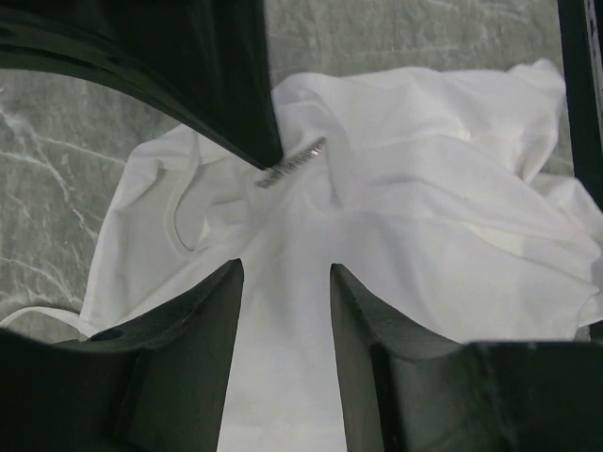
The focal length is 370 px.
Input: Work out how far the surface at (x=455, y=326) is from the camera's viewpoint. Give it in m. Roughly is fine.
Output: 0.25 meters
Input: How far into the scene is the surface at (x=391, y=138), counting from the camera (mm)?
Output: 275 millimeters
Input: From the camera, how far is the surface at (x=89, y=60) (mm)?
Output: 128 millimeters
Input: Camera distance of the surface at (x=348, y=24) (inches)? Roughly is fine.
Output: 12 inches
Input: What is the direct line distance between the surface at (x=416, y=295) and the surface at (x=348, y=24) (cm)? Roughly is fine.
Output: 22 centimeters
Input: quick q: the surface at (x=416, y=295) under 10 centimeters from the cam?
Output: no
